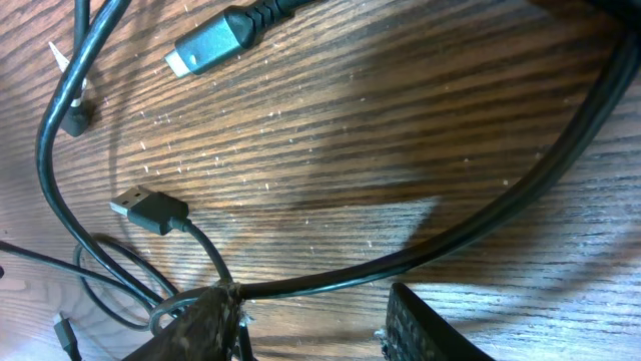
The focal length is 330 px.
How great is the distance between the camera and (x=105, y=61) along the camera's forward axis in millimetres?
122

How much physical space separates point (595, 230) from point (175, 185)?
0.447 feet

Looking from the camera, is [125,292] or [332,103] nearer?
[332,103]

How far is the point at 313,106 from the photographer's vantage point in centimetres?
9.2

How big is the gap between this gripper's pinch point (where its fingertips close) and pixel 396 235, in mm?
30

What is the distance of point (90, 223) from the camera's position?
18.1cm

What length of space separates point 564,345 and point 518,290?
2.0cm

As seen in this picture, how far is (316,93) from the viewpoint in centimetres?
9.0

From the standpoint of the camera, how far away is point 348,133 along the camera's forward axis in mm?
91

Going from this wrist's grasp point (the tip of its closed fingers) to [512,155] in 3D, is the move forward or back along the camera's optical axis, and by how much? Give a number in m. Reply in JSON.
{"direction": "back", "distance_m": 0.020}

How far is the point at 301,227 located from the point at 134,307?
0.502 feet

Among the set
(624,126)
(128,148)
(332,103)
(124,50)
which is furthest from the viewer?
(128,148)

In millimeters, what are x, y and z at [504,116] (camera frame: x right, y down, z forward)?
(42, -14, 73)

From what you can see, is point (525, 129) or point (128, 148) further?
point (128, 148)

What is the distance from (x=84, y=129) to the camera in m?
0.141

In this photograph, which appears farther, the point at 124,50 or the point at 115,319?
the point at 115,319

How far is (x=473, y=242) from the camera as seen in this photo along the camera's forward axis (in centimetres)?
8.5

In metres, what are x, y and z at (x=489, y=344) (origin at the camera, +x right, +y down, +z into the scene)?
(0.053, 0.051, 0.099)

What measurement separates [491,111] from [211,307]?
7.8cm

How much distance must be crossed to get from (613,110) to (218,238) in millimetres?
129

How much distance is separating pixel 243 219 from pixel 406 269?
0.062 metres

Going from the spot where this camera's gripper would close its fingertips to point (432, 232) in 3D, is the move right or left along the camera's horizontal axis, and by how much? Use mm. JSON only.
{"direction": "right", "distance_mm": 33}

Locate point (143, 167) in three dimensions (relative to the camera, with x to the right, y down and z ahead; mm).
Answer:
(-74, -5, 138)

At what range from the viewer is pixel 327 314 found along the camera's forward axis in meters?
0.125

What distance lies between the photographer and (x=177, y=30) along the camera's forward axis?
0.102 meters

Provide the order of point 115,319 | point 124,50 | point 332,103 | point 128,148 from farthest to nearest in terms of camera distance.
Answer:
1. point 115,319
2. point 128,148
3. point 124,50
4. point 332,103

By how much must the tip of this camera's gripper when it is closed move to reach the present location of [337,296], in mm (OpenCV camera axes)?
(7, 8, 24)
